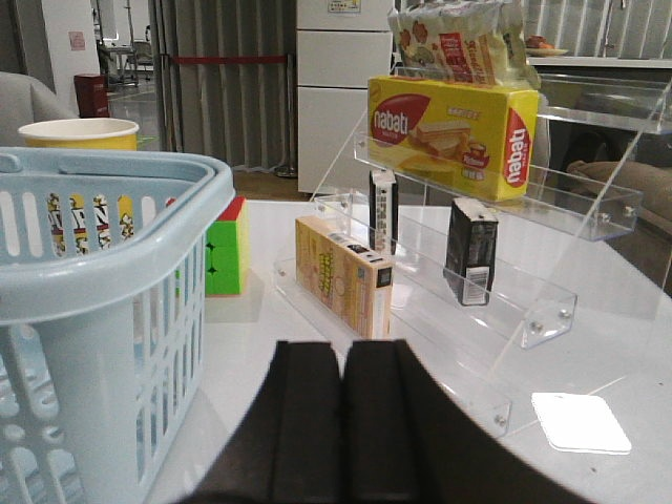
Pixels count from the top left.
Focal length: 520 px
Question: Quick one: the point at (117, 439) nearer the lens than the point at (571, 371)? Answer in JSON.
Answer: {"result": true}

Question: In this picture, how far from the camera is the point at (37, 469)? Report lengths in inches. Answer in JSON.
Answer: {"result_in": 10.6}

Question: What's the 3D distance the point at (571, 371) to the point at (117, 439)? Report lengths in inches. Answer in JSON.
Answer: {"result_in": 15.1}

Question: Which one's further back, the point at (473, 434) or the point at (659, 371)? Answer in JSON.
Answer: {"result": "point at (659, 371)"}

Question: what is distance of the point at (103, 147) to the camera
Report lengths in inches. Answer in JSON.
Answer: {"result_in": 21.0}

Question: Tell me the distance from the viewpoint to the point at (429, 323). Report lengths in inches. Answer in JSON.
Answer: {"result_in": 21.2}

Question: Between the point at (103, 147) and the point at (37, 469), how far is it? Report lengths in inches. Answer in JSON.
Answer: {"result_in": 13.8}

